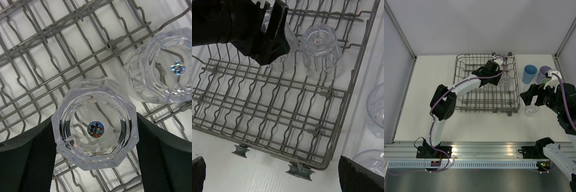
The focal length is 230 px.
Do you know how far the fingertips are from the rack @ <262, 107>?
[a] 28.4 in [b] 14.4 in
b
